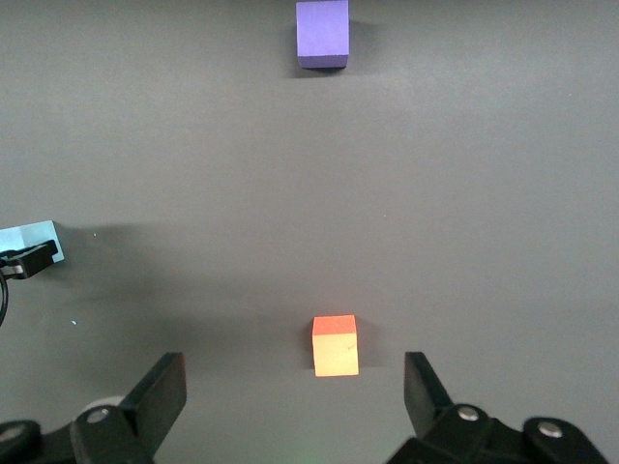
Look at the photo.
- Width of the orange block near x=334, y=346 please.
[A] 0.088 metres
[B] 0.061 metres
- B
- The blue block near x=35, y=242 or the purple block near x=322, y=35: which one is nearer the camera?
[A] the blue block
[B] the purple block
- B
